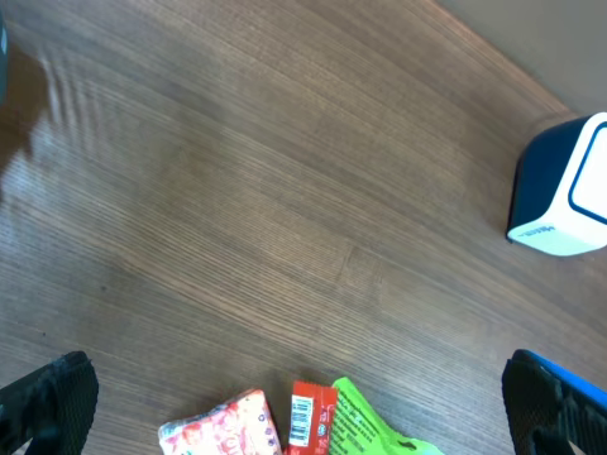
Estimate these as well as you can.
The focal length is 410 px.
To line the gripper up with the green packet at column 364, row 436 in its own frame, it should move 4.8 cm to the right and 21.0 cm down.
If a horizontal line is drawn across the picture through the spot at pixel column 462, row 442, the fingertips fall above it.
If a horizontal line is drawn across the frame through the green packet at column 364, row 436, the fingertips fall above it.
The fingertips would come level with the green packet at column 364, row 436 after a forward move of 14.1 cm.
